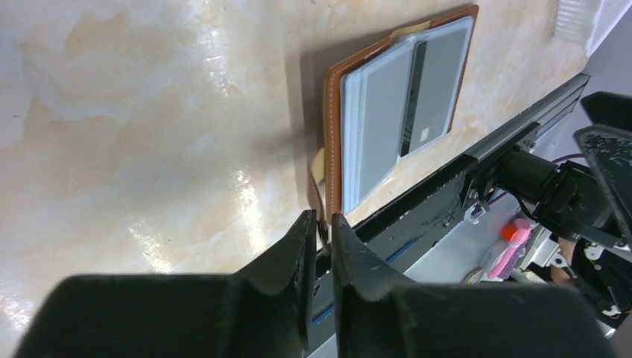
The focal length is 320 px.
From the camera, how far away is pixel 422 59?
0.199 metres

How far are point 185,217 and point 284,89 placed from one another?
0.079m

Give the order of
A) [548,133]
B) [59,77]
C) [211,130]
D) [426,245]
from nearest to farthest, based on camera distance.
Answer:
[59,77]
[211,130]
[426,245]
[548,133]

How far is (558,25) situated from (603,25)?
4.0 centimetres

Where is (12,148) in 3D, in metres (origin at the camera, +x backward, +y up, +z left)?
(-0.100, 0.010, 0.097)

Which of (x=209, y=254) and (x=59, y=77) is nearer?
(x=59, y=77)

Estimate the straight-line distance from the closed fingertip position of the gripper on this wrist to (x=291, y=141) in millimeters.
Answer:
52

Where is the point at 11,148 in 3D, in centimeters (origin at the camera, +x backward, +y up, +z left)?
(-10.0, 1.0, 9.7)

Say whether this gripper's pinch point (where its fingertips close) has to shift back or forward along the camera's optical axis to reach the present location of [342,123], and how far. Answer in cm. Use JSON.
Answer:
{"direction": "forward", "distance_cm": 2.3}

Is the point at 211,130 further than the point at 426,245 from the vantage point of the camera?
No

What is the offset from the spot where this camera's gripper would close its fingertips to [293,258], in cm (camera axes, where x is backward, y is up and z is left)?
(6.0, -0.3, 0.8)

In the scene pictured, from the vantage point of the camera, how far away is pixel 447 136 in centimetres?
31.2

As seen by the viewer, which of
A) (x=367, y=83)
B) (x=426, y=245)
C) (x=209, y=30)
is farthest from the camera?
(x=426, y=245)

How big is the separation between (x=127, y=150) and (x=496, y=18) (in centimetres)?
28.4

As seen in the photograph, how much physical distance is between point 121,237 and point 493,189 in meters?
0.509

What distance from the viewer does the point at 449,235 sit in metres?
0.471

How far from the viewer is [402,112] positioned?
212 mm

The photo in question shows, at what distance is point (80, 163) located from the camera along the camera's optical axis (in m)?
0.114

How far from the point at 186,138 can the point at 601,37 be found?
17.53 inches

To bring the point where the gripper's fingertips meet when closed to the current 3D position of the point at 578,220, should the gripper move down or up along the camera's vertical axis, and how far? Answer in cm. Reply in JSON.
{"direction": "down", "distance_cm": 2.9}

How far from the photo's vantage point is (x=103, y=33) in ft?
0.331

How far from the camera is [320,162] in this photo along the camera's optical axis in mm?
196

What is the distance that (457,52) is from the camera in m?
0.222

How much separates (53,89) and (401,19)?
170mm

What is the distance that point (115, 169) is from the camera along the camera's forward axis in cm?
12.3

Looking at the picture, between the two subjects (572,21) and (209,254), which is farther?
(572,21)

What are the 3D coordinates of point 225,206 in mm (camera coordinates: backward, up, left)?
(-170, -14, 50)
